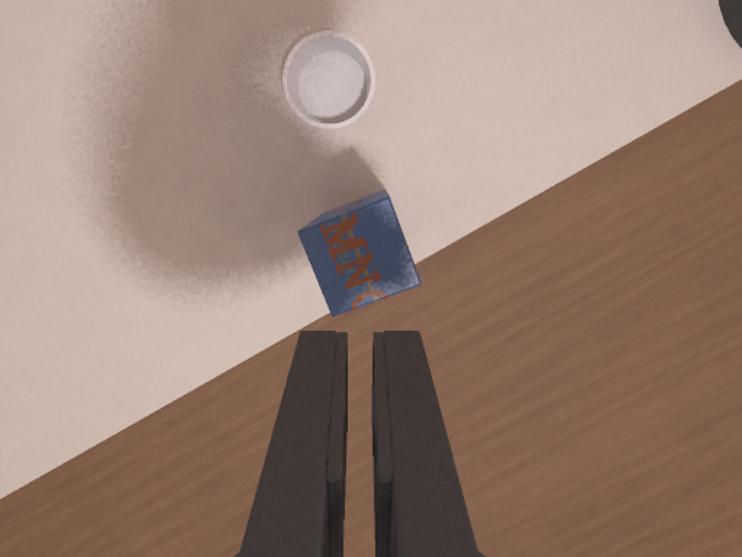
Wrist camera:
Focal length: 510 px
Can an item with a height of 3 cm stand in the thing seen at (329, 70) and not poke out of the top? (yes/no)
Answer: No
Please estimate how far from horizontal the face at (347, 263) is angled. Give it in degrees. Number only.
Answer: 0
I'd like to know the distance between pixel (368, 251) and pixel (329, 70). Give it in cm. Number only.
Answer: 11
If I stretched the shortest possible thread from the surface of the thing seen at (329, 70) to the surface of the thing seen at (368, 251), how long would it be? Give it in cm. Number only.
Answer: 3
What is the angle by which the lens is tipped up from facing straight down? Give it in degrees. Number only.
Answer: 11
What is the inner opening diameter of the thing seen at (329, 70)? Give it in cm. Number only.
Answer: 4
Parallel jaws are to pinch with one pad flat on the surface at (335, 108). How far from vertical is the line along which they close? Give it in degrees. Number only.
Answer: 0
